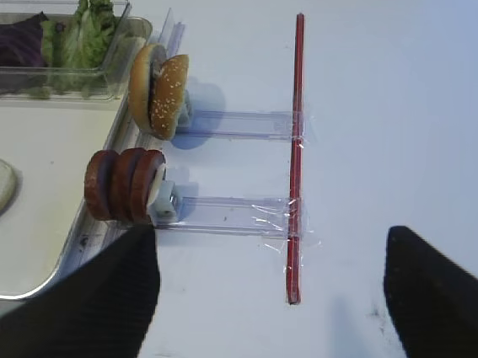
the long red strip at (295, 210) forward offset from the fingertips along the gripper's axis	24.6 centimeters.
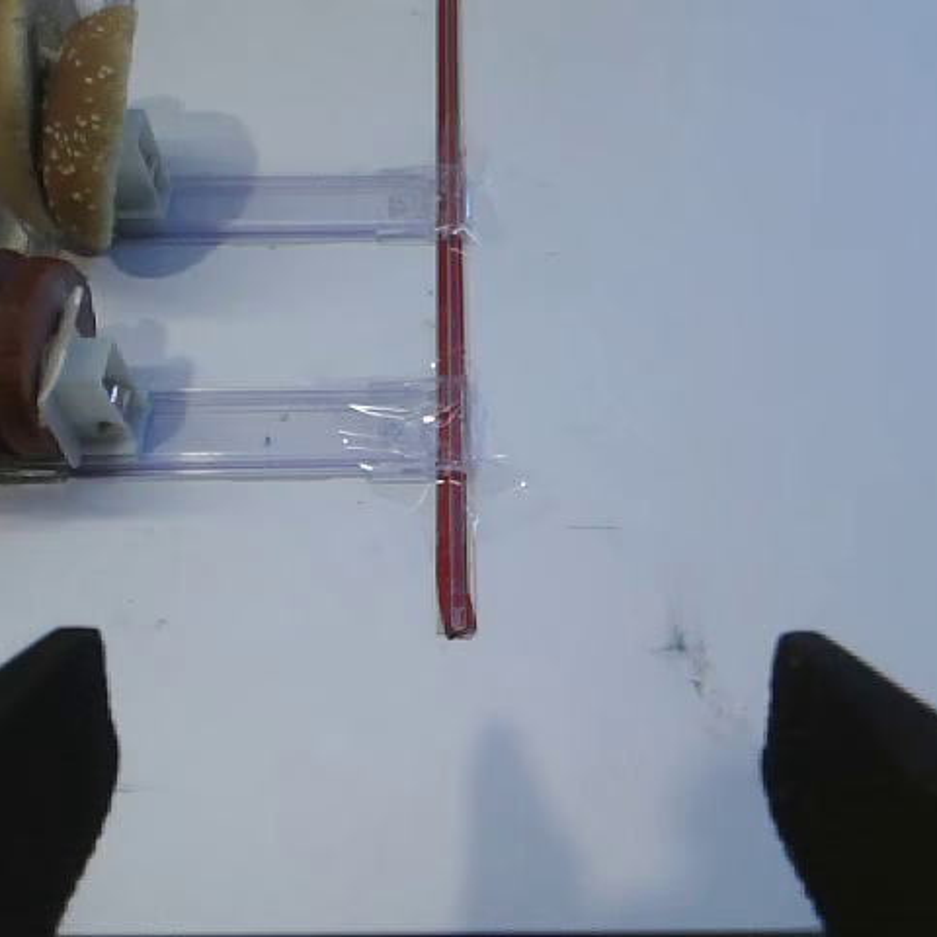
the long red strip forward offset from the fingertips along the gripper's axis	28.9 centimeters.
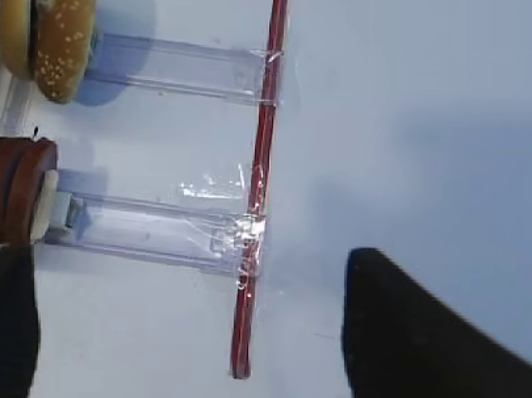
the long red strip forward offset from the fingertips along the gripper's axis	21.0 centimeters.
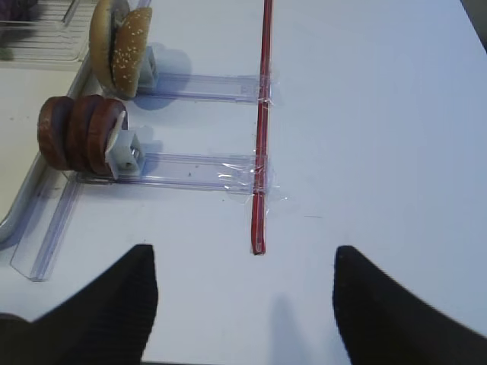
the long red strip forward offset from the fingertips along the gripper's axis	17.1 centimeters.
